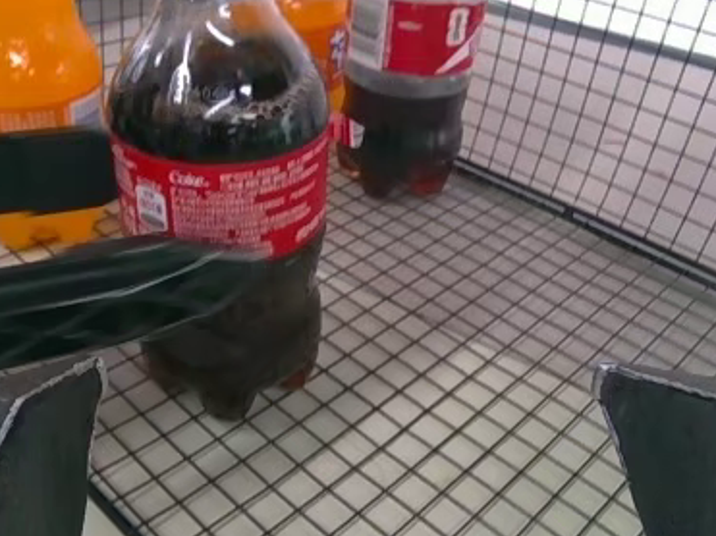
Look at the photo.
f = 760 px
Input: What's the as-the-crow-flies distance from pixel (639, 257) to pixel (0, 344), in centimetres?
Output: 29.1 cm.
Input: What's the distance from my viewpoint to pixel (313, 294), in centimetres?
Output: 26.0 cm.
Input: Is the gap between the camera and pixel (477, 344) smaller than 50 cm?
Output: Yes.
